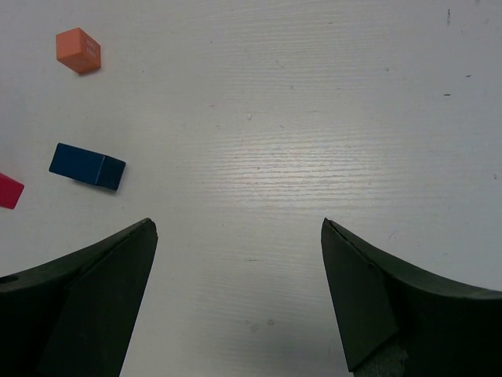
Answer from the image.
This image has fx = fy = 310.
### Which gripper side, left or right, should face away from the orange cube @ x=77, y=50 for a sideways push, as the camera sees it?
Right.

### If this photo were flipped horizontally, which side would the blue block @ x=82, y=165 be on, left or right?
Right.

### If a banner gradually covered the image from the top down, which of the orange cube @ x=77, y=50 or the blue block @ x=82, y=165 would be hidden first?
The orange cube.

